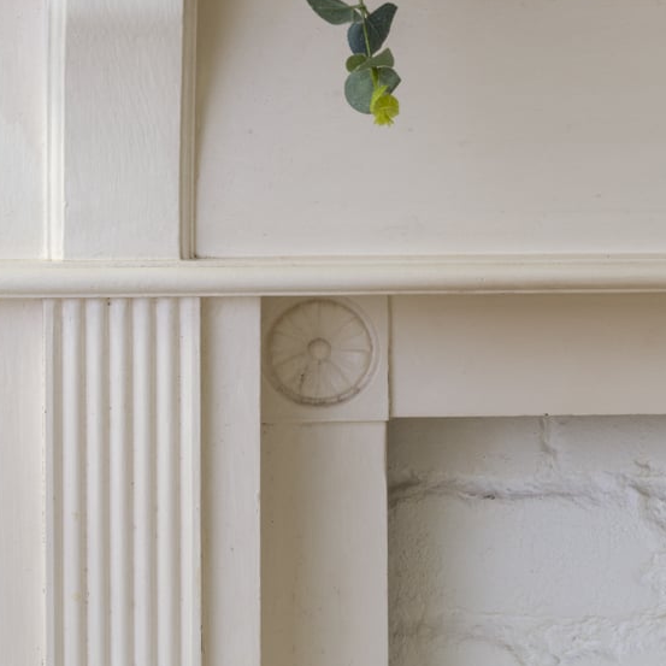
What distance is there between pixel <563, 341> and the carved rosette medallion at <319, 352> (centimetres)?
approx. 13.8 cm
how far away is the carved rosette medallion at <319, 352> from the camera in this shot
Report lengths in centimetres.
approx. 118.4 cm
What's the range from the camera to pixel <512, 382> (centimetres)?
approx. 118.8 cm
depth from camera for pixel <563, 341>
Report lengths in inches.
approx. 46.8 in
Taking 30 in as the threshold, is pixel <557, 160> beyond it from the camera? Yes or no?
yes
